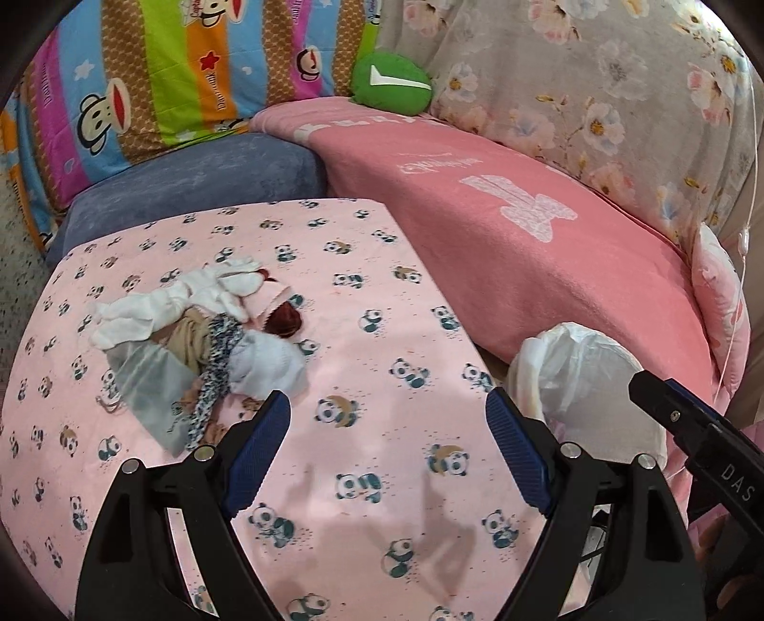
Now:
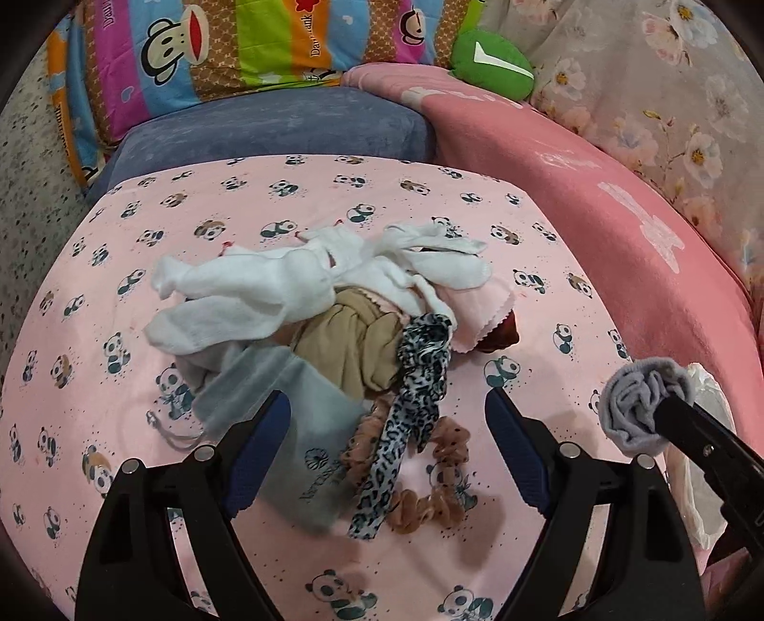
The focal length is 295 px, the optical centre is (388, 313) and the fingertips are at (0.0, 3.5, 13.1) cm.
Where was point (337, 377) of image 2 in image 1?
[183, 358]
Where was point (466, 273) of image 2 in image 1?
[245, 285]
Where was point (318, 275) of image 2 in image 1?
[165, 301]
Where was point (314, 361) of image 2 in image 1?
[173, 350]
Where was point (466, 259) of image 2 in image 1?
[246, 276]
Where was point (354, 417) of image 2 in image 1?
[190, 380]
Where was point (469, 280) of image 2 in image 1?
[248, 289]
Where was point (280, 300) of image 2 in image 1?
[150, 317]
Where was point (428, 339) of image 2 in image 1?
[217, 328]
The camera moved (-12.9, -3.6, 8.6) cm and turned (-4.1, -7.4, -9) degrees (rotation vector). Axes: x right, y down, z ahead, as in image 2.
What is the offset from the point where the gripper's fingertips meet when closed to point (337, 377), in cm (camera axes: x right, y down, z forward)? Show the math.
Same point in image 1: (183, 358)
Lens distortion: too large to triangulate
Estimated depth ≈ 14.7 cm
Right of the camera = (x − centre x) × depth ÷ focal length = (337 − 388) × 14.7 ÷ 295 = -2.5 cm
Down from the camera = (y − centre y) × depth ÷ focal length = (377 − 313) × 14.7 ÷ 295 = 3.2 cm
Offset = (right, down, depth) − fingertips = (-2.5, 3.2, 14.7) − (0.0, 3.5, 13.1) = (-2.5, -0.3, 1.6) cm
Between the fingers? no
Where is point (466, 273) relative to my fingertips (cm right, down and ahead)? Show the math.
Same point in image 1: (245, 285)
Lens distortion: too large to triangulate
Estimated depth ≈ 16.0 cm
Right of the camera = (x − centre x) × depth ÷ focal length = (466 − 388) × 16.0 ÷ 295 = 4.2 cm
Down from the camera = (y − centre y) × depth ÷ focal length = (273 − 313) × 16.0 ÷ 295 = -2.2 cm
Offset = (right, down, depth) − fingertips = (4.2, -2.2, 16.0) − (0.0, 3.5, 13.1) = (4.2, -5.7, 2.9) cm
Between the fingers? no
